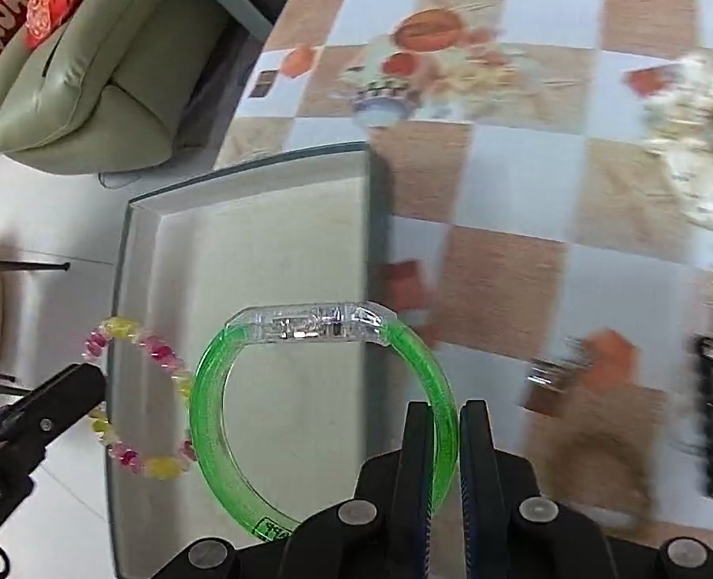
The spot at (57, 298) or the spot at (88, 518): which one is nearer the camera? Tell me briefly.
Closer: the spot at (88, 518)
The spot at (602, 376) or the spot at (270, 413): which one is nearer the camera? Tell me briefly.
Closer: the spot at (602, 376)
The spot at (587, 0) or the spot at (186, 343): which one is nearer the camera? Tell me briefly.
Closer: the spot at (587, 0)
